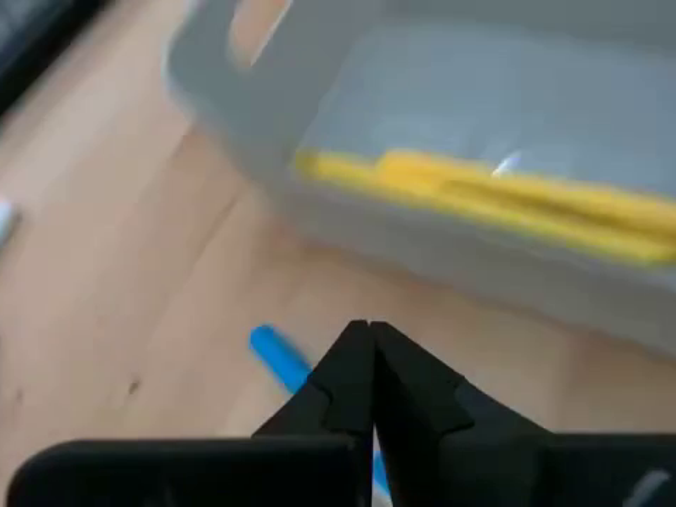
Query: As seen in the photo, which lies farther from the camera: the spot at pixel column 337, row 420 or the spot at pixel column 211, row 203?
(1) the spot at pixel column 337, row 420 (2) the spot at pixel column 211, row 203
Result: (2) the spot at pixel column 211, row 203
Query: i need the depth for the spot at pixel column 296, row 40
(1) 40.1 centimetres (2) 28.3 centimetres (3) 19.9 centimetres (4) 14.0 centimetres
Result: (3) 19.9 centimetres
Query: Find the distance between the spot at pixel column 464, row 68 and the camera.
(1) 20.3 centimetres (2) 62.7 centimetres (3) 110.1 centimetres (4) 35.7 centimetres
Result: (1) 20.3 centimetres
